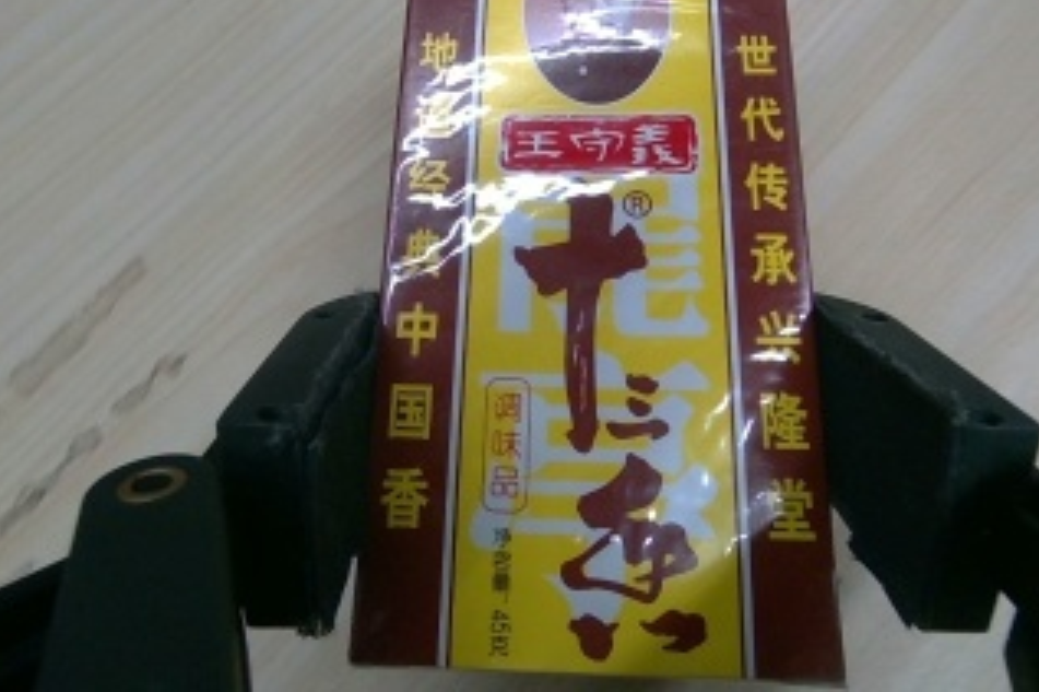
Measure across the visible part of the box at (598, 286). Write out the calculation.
Actual size: about 5.0 cm
Edge pixels: (387, 279), (810, 294)
Apparent size = sqrt((810 - 387)^2 + (294 - 279)^2) = 423 px
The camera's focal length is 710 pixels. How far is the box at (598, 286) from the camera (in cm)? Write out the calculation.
Depth = focal length * actual size / apparent size = 710 * 5.0 / 423 = 8.4 cm
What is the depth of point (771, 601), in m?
0.07
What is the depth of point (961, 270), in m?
0.14
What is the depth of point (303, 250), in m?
0.16
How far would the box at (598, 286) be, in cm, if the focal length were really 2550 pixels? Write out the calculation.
Depth = focal length * actual size / apparent size = 2550 * 5.0 / 423 = 30.1 cm
